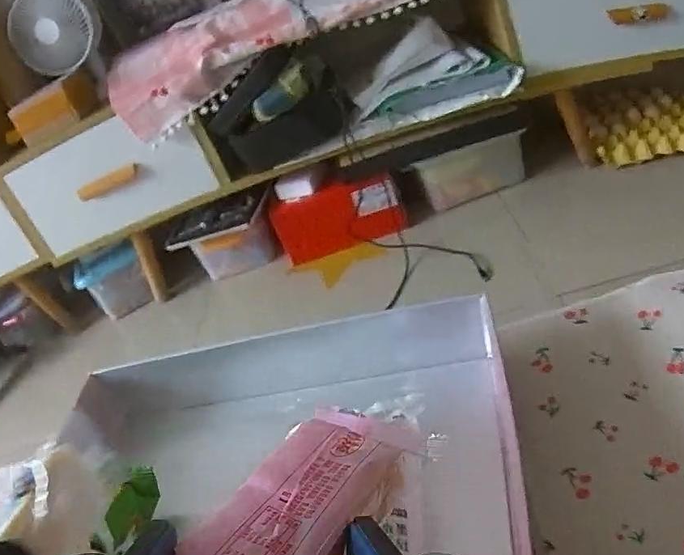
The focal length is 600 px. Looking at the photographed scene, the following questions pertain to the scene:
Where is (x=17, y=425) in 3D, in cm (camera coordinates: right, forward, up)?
(-62.3, 101.8, -26.9)

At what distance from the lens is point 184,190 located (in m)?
1.02

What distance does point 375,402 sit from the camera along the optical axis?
0.32m

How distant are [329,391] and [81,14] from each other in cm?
91.6

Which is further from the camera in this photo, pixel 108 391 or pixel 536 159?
pixel 536 159

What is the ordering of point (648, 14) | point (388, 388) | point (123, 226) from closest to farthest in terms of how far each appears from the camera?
1. point (388, 388)
2. point (648, 14)
3. point (123, 226)

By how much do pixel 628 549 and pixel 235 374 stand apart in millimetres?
235

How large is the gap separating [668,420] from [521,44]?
79.9cm

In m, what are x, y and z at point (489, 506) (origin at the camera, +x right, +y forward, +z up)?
(0.069, 0.253, -0.100)

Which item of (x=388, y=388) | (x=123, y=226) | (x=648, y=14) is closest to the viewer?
(x=388, y=388)

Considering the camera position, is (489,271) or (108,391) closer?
(108,391)

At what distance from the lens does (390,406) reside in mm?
314

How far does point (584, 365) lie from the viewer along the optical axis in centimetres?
30.3

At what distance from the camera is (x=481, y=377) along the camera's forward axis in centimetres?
31.6

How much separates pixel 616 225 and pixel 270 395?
0.76 m

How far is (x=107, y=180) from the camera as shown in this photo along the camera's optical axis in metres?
0.98

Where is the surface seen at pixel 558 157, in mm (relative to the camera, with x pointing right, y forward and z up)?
(425, 1125, 246)

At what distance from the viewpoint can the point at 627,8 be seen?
86.6 centimetres

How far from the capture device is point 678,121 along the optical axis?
1047 mm

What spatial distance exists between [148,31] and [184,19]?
76mm

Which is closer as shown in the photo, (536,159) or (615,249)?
(615,249)

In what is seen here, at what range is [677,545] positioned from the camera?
0.21 metres

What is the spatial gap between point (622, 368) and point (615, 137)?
91.1cm
